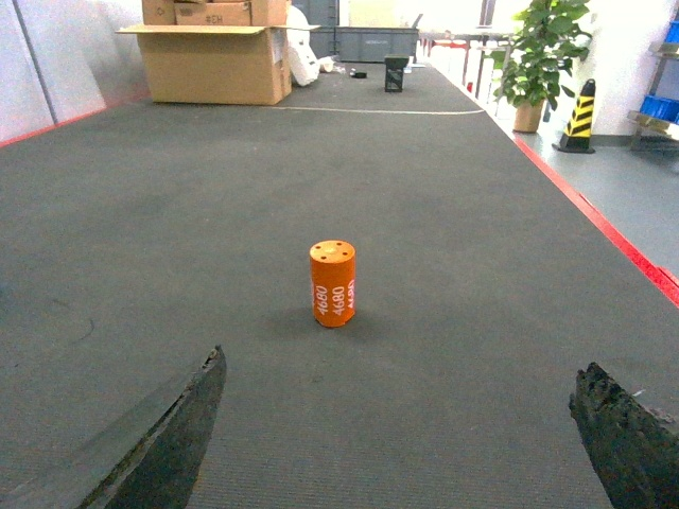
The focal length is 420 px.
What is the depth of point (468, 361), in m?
0.40
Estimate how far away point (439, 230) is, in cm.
65.3
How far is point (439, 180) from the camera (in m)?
0.85
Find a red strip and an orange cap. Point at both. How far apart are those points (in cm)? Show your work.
Red strip: at (661, 278), depth ≈ 52.6 cm
Orange cap: at (333, 257), depth ≈ 41.1 cm
Offset in the image plane ≈ 41.3 cm
Depth offset = 52.6 − 41.1 = 11.5 cm
Total distance = √(offset in the image plane² + depth offset²) = √(41.3² + 11.5²) = 42.9 cm
